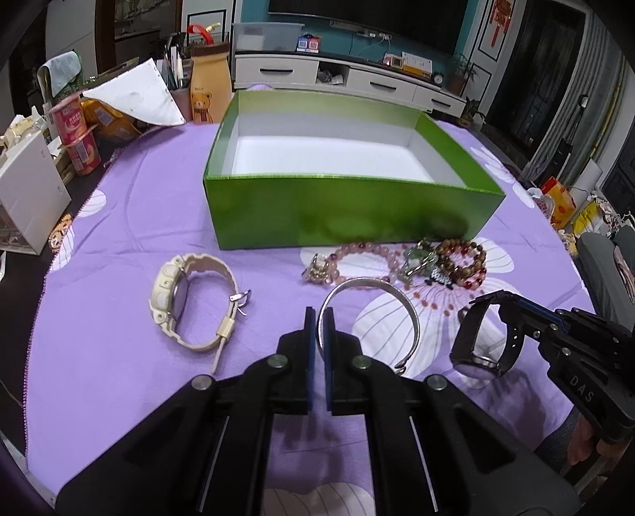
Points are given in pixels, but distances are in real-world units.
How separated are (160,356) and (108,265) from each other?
104 millimetres

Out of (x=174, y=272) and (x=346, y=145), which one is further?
(x=346, y=145)

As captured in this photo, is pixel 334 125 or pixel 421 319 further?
pixel 334 125

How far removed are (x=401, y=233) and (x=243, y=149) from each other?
0.220 meters

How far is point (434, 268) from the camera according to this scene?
0.700 ft

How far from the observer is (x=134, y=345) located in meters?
0.129

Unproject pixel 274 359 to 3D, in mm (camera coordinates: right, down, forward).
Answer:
(-15, 38, 80)

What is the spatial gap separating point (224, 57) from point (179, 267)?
0.333 metres

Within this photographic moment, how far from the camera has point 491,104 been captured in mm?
1895

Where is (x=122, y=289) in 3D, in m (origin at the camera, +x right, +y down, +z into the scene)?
(-0.160, 0.031, 0.151)

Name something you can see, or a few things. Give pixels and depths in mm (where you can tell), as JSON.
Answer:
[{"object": "silver bangle", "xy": [368, 313]}, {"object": "green box", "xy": [349, 216], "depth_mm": 183}]

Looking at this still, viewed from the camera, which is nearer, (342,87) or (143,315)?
(143,315)

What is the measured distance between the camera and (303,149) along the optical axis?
0.991ft

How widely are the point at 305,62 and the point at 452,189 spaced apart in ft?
5.780

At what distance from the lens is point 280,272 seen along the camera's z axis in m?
0.188

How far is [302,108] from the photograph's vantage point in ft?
0.944

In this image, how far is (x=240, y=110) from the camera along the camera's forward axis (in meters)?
0.272

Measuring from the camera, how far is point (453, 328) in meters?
0.178
